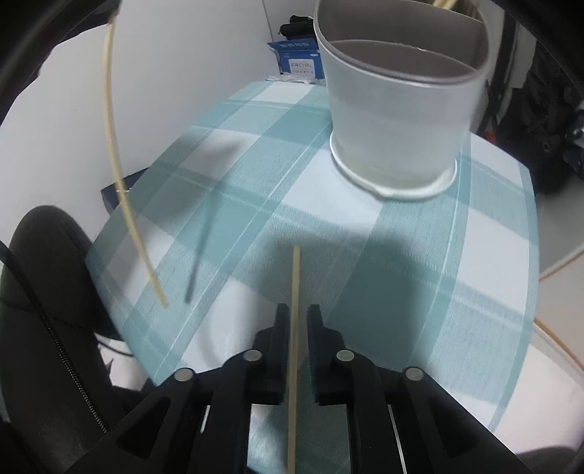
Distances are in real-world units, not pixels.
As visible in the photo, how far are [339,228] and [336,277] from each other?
37 mm

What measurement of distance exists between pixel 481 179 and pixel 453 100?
13.1 cm

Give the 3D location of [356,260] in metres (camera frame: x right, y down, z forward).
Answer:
(0.039, 0.005, 0.148)

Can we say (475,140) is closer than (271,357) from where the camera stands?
No

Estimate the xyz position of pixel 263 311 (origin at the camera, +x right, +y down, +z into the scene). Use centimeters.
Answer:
(-2.3, 3.8, 14.2)

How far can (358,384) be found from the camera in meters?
0.062

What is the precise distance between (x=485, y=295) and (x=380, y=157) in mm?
124

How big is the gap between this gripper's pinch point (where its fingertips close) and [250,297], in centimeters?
3.8

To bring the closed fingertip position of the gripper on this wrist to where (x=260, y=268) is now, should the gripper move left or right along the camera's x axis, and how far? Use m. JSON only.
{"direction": "left", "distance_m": 0.027}

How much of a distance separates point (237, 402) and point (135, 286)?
170 millimetres

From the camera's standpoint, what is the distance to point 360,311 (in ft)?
0.437

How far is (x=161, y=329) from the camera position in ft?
0.475

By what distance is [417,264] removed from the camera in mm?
139

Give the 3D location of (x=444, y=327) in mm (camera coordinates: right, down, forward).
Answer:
(95, 49, 118)

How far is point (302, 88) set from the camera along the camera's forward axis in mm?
258

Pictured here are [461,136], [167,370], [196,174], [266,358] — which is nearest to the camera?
[266,358]

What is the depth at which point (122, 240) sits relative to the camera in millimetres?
191

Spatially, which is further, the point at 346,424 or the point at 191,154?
the point at 191,154

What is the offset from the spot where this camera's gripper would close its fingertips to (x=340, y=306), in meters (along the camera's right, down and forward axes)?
(0.025, -0.003, 0.008)

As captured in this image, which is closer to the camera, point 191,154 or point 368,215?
point 368,215

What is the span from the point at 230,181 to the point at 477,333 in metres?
0.239

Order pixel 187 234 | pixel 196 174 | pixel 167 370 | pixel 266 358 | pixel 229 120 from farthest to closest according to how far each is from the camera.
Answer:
pixel 229 120, pixel 196 174, pixel 187 234, pixel 167 370, pixel 266 358

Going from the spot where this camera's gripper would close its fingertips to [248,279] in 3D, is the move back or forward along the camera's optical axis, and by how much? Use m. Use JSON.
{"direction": "forward", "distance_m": 0.023}

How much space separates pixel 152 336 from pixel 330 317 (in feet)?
0.455

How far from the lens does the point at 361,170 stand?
6.06 inches

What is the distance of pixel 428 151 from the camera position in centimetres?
11.3

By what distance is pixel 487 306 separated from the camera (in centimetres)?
11.5
